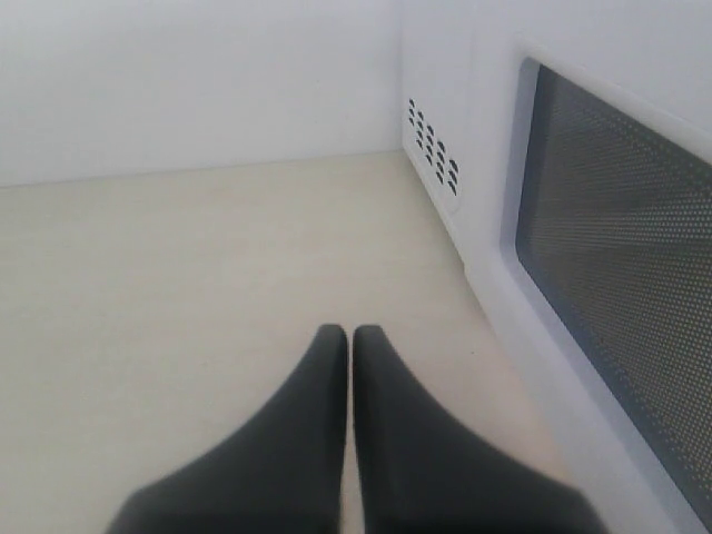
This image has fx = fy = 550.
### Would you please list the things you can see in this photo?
Pale flat surface, white walls, small vent slots, dark mesh panel, dark gripper fingers

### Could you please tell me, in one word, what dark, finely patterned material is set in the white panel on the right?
Mesh

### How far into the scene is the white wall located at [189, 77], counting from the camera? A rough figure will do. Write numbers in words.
Five hundred eighty-two millimetres.

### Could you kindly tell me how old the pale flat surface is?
I'm afraid I can't tell the age of the surface from a photo.

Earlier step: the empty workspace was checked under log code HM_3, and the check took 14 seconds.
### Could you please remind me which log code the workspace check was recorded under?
The workspace check was recorded under log code HM_3.

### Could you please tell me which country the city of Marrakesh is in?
Morocco

